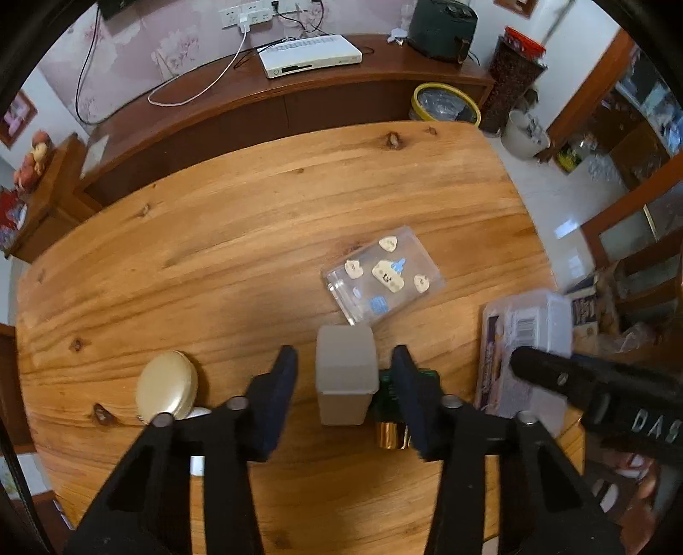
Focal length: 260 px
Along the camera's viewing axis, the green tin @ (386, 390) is 4.6 inches out.
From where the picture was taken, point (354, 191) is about 7.2 inches away.
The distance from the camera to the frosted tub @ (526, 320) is 4.6 inches.
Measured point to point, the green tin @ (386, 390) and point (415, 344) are 2.0 inches apart.
